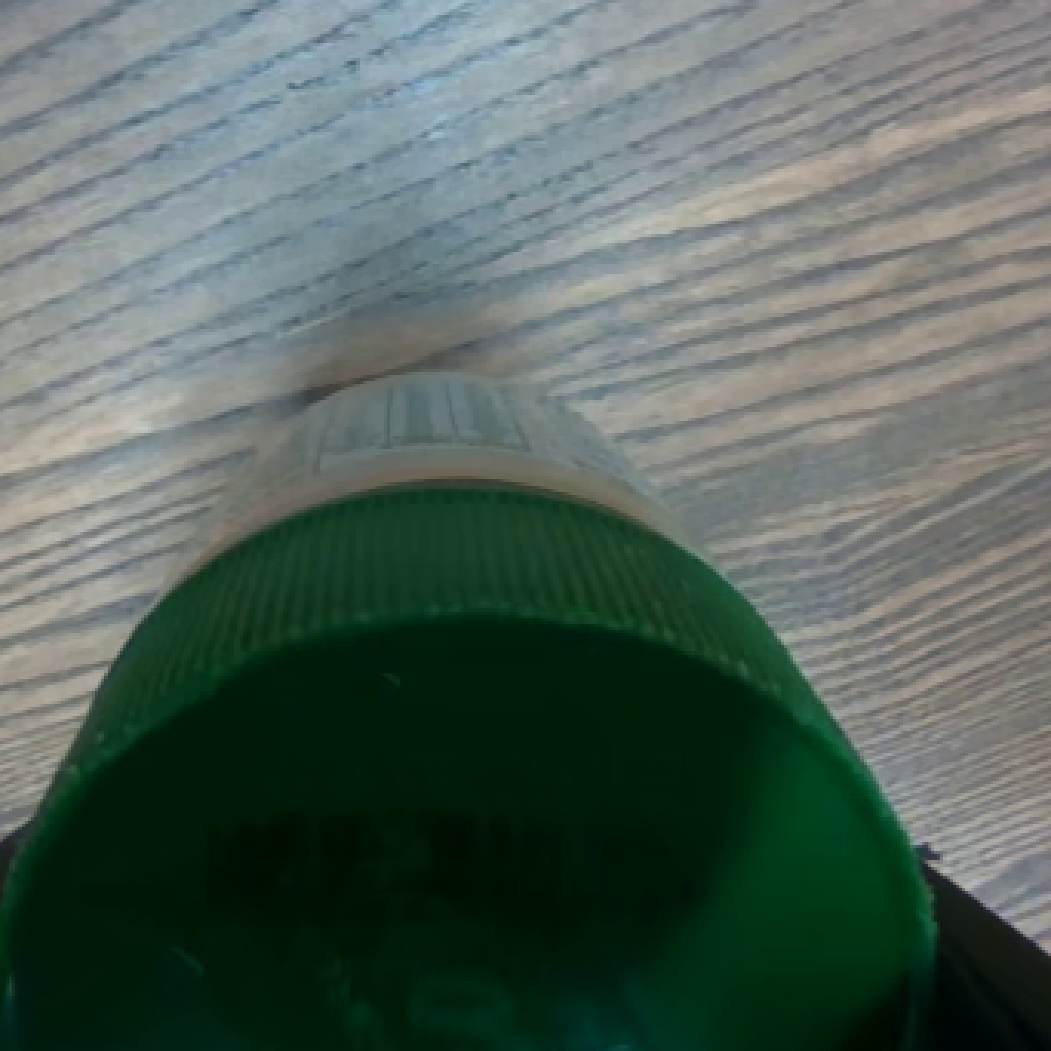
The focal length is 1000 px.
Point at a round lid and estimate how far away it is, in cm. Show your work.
Location: (465, 825)
Edges: (59, 777), (868, 777)
Apparent span = 868 − 59 = 809 px
Actual span ≈ 5.3 cm
Distance = focal length × actual span ÷ apparent span = 1000 × 5.3 ÷ 809 = 6.6 cm
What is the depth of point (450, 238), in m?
0.190
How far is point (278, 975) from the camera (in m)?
0.066
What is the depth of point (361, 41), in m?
0.182
